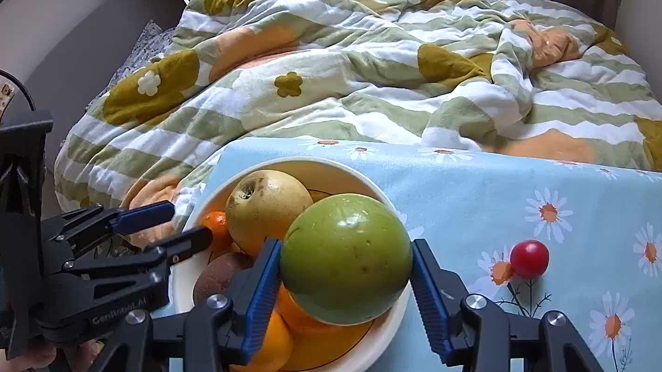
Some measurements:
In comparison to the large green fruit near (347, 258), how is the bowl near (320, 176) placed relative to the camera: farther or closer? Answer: Farther
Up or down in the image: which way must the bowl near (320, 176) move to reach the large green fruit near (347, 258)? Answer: Down
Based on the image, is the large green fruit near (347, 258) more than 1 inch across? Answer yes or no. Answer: Yes
